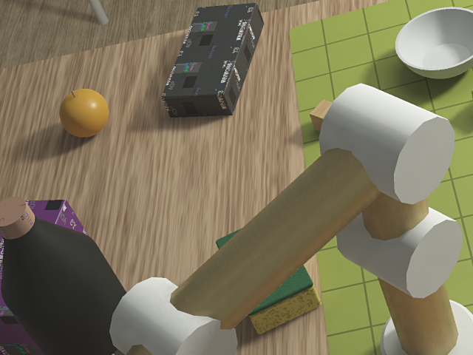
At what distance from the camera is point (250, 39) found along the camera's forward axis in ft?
4.48

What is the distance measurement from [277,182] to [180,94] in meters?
0.18

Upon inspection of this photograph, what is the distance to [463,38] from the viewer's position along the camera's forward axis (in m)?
1.26

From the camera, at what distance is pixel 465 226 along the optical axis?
3.568ft

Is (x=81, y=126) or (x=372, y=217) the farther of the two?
(x=81, y=126)

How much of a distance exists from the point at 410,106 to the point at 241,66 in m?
0.56

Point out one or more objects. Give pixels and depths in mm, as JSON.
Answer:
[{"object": "bowl", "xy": [437, 43], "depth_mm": 1274}]

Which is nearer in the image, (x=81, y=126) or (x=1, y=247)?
(x=1, y=247)

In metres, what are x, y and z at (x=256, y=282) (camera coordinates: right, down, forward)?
(0.015, 0.079, 0.811)

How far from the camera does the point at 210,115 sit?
131.7 cm

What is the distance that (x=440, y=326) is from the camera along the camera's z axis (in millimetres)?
925

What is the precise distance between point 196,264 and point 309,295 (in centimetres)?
15.6

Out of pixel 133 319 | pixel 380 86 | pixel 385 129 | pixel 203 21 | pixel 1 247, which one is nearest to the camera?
pixel 385 129

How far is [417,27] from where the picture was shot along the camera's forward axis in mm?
1271

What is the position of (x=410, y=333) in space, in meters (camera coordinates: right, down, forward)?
(0.150, 0.134, 0.930)

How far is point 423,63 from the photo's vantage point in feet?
4.14

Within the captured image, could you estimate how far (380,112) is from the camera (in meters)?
0.79

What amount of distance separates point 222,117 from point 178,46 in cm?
17.0
